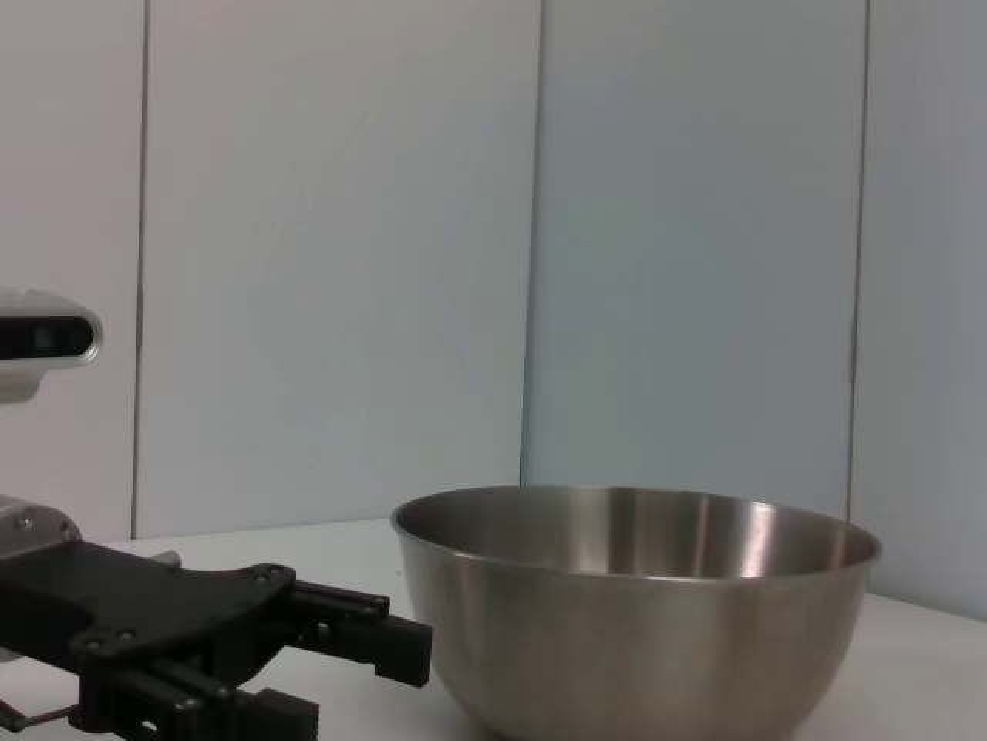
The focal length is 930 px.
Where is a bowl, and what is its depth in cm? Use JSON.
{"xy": [594, 613], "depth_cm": 36.8}
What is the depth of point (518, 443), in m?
1.04
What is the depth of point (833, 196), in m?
0.74
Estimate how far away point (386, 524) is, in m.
0.91
